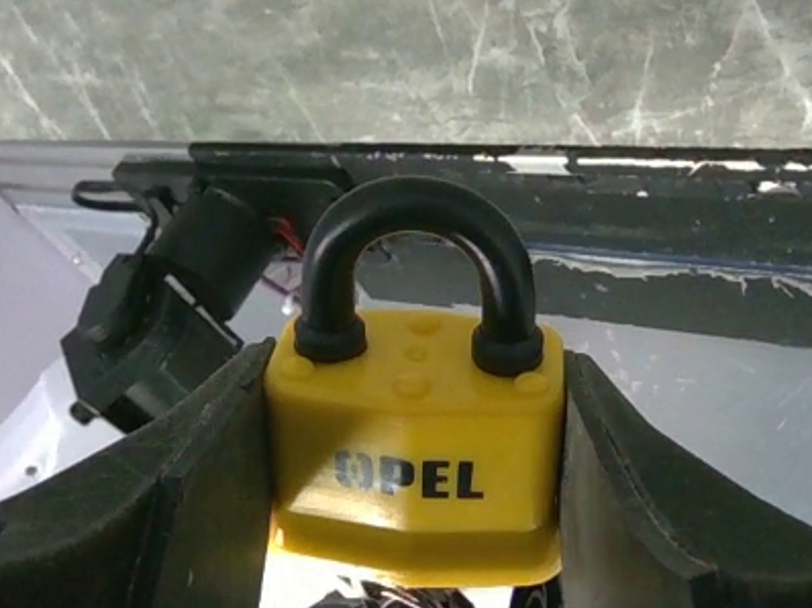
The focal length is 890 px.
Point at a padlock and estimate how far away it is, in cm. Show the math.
Position in the image: (411, 392)
Edge pixels: (415, 178), (415, 586)
Span in pixels = 586 − 178 = 408 px
Actual span ≈ 5.9 cm
Distance = focal length × actual span ÷ span in pixels = 890 × 5.9 ÷ 408 = 12.9 cm
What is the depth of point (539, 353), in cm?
12.6
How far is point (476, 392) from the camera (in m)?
0.124
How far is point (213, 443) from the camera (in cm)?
9.8
